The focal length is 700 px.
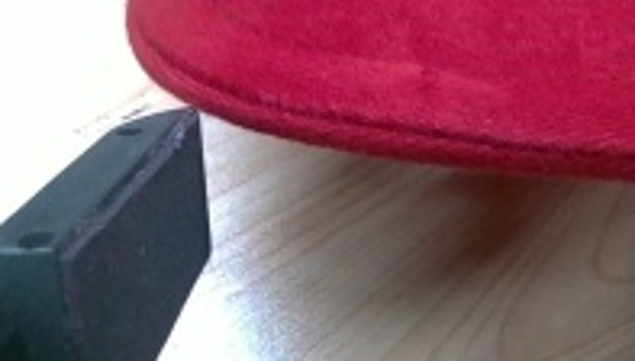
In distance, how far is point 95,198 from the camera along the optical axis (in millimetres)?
77

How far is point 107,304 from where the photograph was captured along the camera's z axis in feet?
0.256

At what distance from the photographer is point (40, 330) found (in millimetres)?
72

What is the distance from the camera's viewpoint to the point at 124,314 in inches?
3.21

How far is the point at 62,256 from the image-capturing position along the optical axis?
69mm

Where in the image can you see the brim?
(398, 14)

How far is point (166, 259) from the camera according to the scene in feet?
0.301

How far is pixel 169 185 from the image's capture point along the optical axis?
0.090 meters
